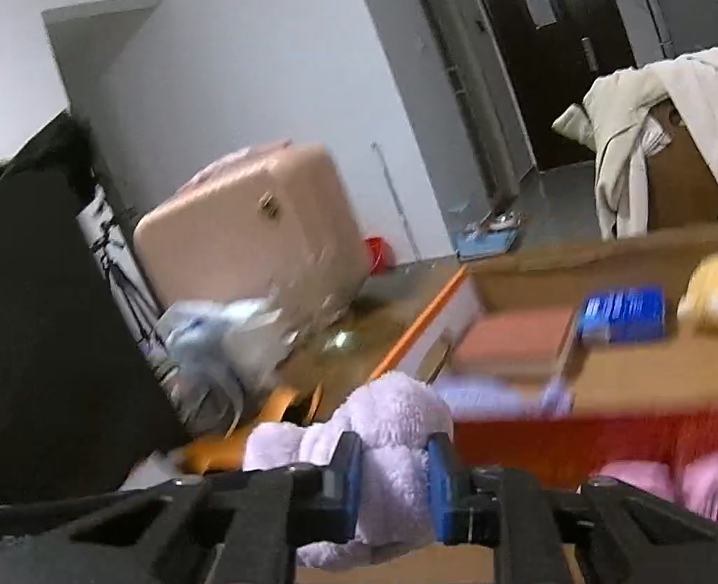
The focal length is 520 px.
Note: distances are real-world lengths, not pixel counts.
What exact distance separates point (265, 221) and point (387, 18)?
8.343ft

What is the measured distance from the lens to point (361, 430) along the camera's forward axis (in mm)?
139

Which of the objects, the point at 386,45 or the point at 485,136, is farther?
the point at 485,136

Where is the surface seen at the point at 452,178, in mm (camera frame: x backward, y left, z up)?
(-3079, -557, 691)

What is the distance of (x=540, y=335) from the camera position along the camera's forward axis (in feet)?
1.313

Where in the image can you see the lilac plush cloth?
[386, 448]

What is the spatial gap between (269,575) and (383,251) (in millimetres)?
2997

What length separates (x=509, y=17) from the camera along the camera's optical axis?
4.021m

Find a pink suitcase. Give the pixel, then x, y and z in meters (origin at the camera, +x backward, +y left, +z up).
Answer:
[253,231], at (-0.653, 0.135, 0.078)

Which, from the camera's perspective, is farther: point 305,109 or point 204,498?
point 305,109

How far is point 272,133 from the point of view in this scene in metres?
3.117

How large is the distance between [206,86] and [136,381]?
3.191 m

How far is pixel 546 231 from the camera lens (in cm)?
299.7

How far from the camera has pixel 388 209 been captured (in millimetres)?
3009

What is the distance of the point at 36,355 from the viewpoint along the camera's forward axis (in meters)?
0.400

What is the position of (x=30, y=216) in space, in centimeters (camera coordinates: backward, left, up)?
(-40.2, 29.9, 7.2)

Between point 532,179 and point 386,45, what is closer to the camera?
point 386,45

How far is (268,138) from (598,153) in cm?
247.5

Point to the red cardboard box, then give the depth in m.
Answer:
[638, 434], 0.228 m

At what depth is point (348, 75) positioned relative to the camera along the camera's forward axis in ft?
8.965
